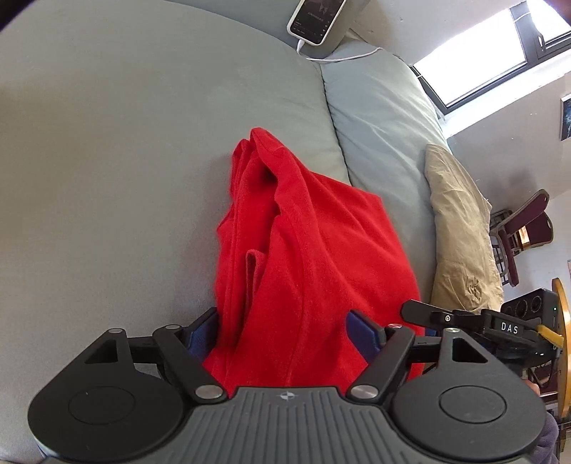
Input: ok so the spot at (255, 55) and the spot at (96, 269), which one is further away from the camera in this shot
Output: the spot at (255, 55)
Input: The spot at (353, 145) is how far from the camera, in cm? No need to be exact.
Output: about 37 cm
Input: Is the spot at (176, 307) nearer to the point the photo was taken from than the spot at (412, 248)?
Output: yep
